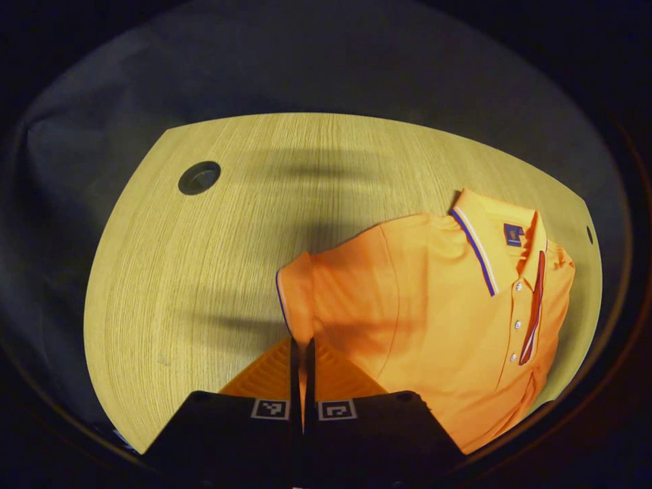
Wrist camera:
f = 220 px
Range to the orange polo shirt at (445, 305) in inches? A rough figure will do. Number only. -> 7
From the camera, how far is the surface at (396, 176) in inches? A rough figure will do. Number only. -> 9
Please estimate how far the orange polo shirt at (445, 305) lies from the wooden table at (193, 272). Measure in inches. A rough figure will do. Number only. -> 9
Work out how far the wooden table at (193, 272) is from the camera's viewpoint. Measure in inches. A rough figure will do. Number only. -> 7
